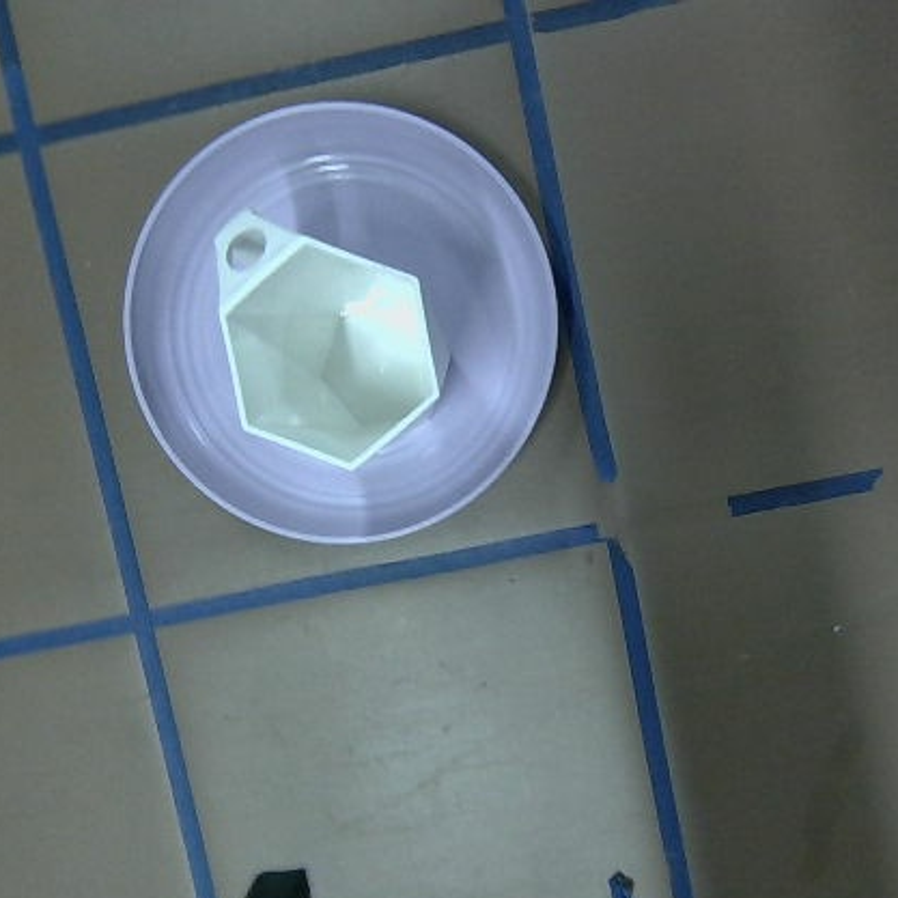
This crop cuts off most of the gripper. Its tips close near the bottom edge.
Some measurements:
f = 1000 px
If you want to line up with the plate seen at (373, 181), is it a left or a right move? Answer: Left
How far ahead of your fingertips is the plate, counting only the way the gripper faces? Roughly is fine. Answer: About 319 mm
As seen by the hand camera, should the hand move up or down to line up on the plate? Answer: Up
